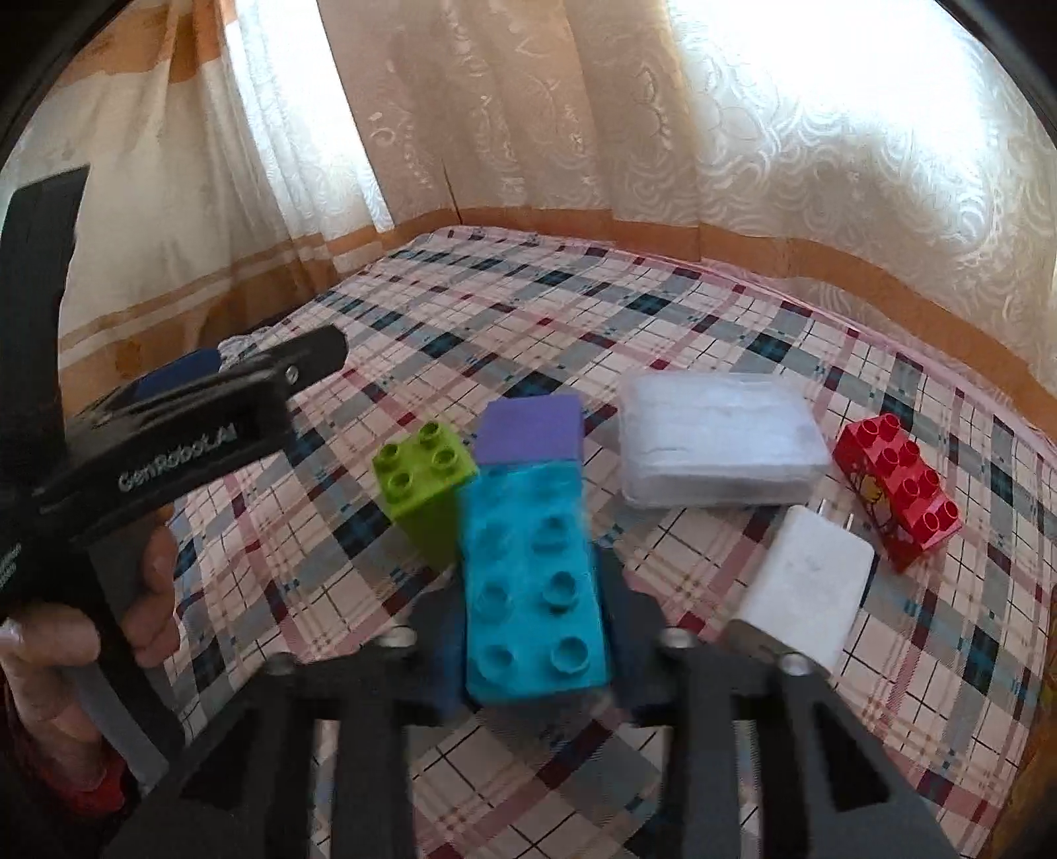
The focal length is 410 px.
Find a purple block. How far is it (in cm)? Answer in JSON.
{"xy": [528, 430], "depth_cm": 15.2}
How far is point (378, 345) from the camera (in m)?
0.271
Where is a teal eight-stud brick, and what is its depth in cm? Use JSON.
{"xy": [535, 587], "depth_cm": 9.1}
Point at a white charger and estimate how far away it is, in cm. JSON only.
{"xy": [802, 582], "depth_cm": 9.4}
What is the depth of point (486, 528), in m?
0.099
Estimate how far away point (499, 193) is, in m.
0.367
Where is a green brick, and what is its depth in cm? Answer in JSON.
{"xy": [423, 489], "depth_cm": 11.5}
